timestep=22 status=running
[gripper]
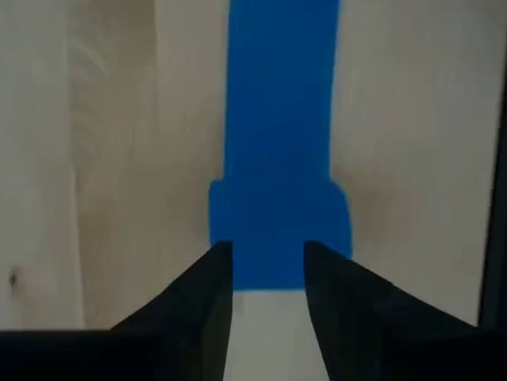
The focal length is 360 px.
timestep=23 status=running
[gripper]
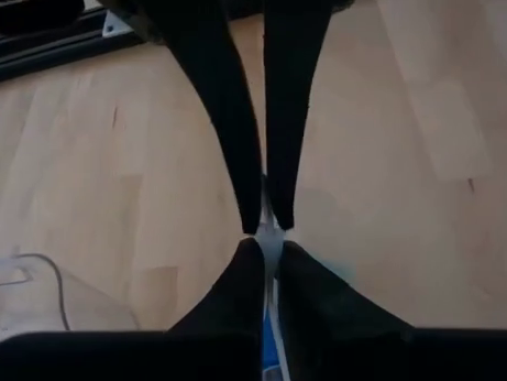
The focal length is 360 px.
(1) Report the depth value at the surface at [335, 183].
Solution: 30.2 centimetres
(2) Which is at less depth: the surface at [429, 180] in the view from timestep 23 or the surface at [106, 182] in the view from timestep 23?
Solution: The surface at [429, 180] in the view from timestep 23
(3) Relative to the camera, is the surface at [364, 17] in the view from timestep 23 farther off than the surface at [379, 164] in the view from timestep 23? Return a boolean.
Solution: True
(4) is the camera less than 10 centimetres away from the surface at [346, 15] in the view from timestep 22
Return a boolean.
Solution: False
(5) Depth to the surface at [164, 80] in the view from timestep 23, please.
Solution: 40.8 centimetres
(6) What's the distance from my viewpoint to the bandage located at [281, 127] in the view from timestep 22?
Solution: 17.8 centimetres
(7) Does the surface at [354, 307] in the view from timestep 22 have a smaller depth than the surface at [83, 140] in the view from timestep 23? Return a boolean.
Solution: True
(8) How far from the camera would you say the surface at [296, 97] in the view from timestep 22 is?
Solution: 17.7 centimetres
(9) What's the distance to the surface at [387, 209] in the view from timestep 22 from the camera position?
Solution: 18.8 centimetres
